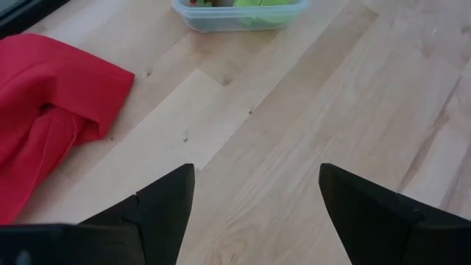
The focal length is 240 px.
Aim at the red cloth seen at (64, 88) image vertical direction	Up.
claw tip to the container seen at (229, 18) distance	24.9 centimeters.
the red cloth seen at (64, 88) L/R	Left.
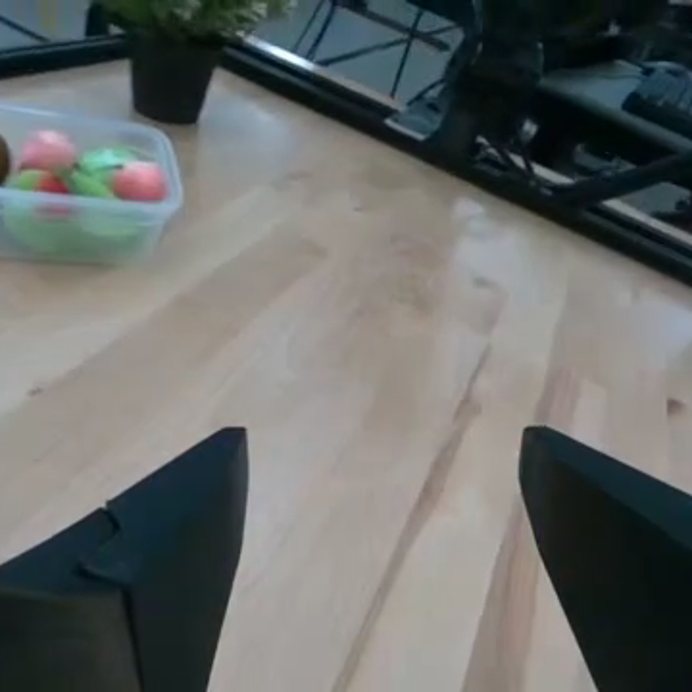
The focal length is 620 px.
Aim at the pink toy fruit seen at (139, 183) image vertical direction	Up.
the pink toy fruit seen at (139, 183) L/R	Left.
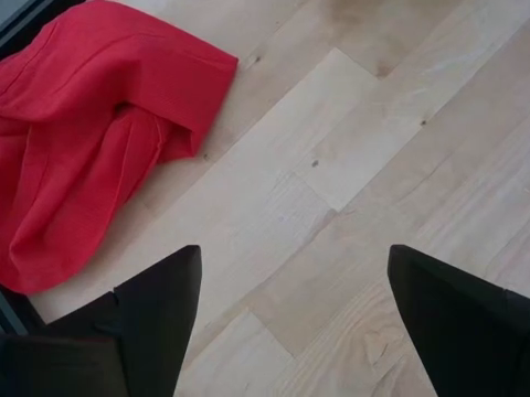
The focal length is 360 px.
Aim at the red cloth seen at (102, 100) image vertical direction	Up.
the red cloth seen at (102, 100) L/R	Left.
